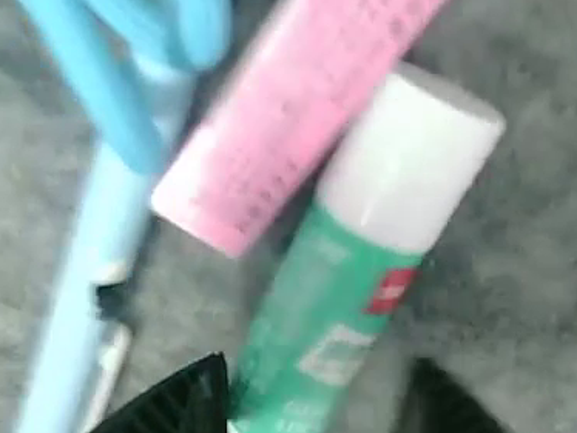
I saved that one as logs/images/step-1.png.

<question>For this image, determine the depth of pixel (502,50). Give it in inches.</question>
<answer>4.6</answer>
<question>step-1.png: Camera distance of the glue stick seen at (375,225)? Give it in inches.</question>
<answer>4.6</answer>
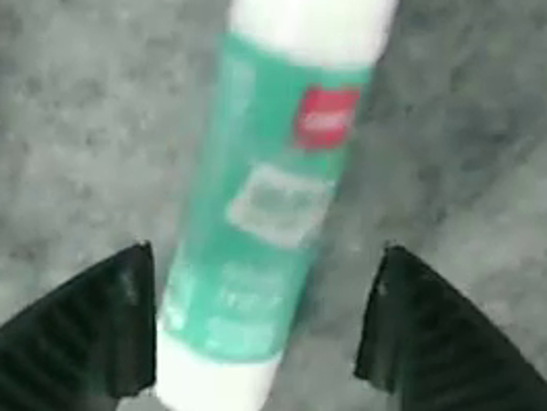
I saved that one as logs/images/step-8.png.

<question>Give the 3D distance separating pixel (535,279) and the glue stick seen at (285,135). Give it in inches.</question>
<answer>2.6</answer>
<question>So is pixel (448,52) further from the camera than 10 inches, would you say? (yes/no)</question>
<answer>No.</answer>
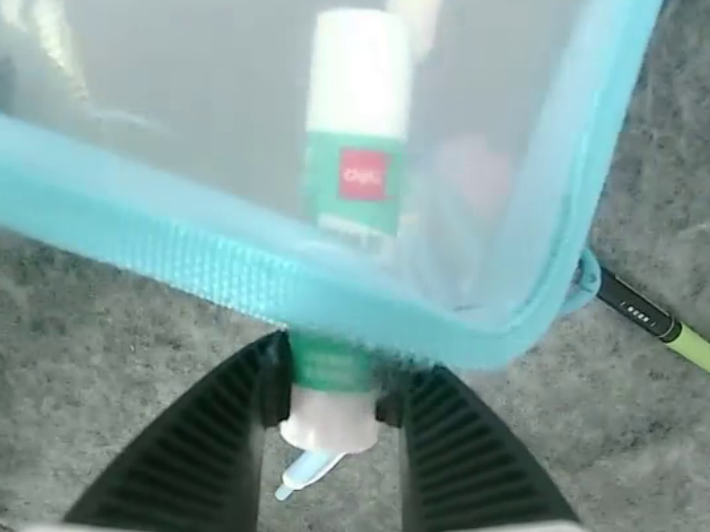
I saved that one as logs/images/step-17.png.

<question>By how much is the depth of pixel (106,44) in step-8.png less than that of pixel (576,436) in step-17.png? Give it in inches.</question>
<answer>3.8</answer>
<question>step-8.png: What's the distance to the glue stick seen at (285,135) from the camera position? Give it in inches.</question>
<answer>4.9</answer>
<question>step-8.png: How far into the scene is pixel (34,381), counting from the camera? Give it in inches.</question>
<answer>4.1</answer>
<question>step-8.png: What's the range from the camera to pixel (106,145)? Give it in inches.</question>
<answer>6.2</answer>
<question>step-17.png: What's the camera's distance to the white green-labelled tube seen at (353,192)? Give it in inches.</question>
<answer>4.4</answer>
